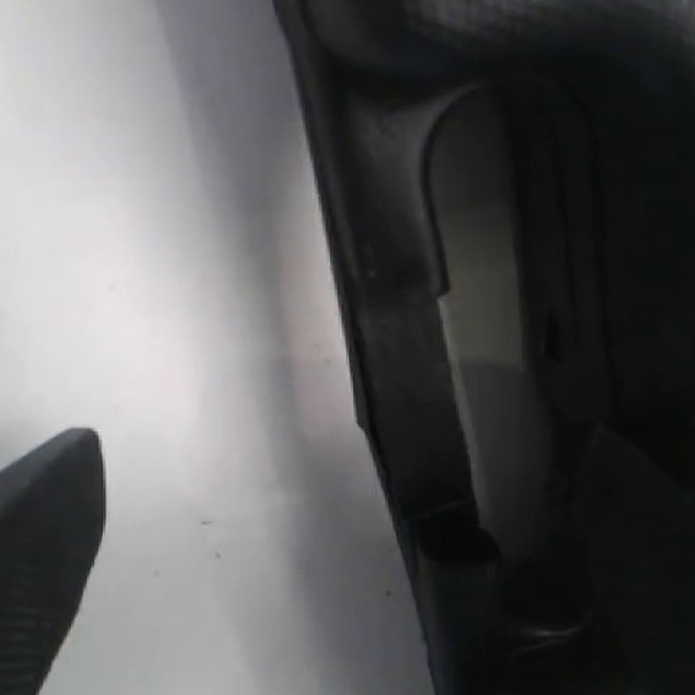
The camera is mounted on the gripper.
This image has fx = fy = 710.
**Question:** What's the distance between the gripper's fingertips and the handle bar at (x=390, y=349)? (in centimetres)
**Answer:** 2.8 cm

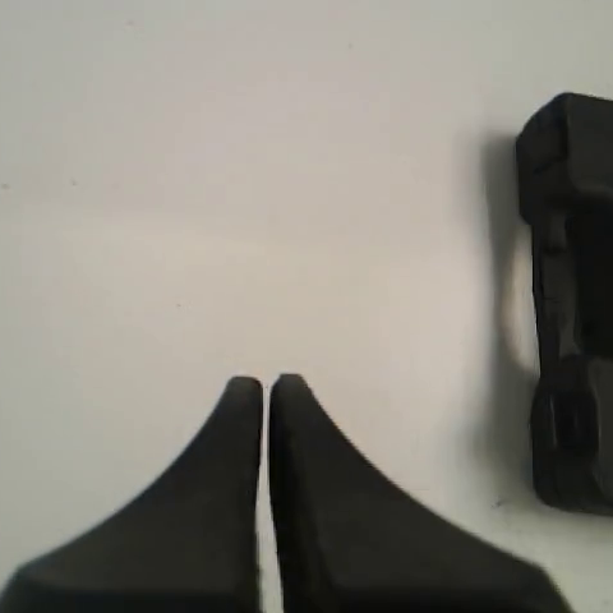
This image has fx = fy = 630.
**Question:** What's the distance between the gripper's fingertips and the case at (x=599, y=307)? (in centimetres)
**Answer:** 33.8 cm

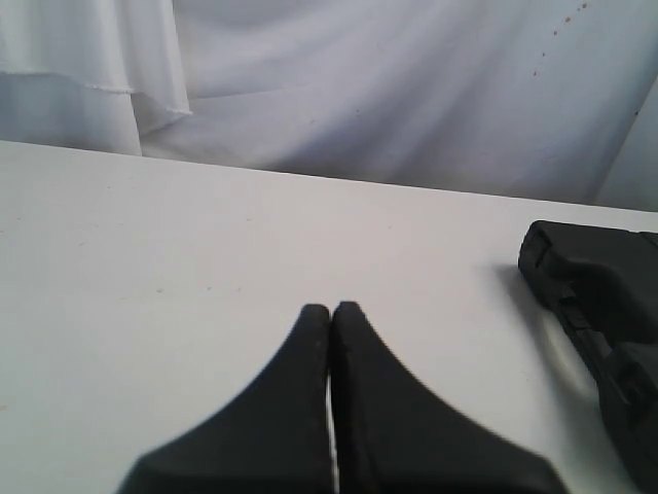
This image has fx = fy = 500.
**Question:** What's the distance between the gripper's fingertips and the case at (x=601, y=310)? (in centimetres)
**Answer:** 38.4 cm

